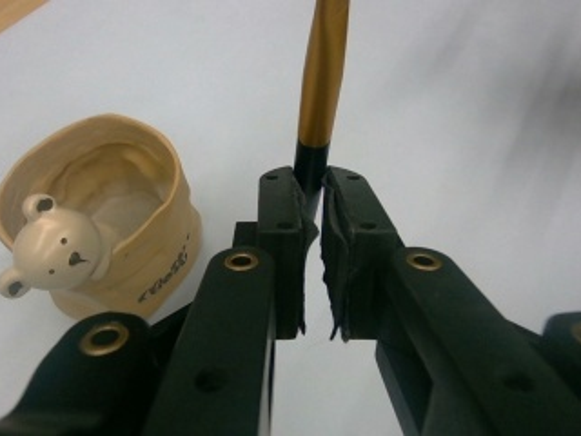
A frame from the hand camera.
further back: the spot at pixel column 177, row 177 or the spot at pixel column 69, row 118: the spot at pixel column 69, row 118
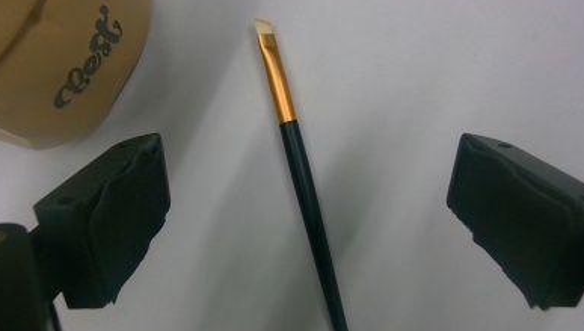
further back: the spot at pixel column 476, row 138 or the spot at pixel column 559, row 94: the spot at pixel column 559, row 94
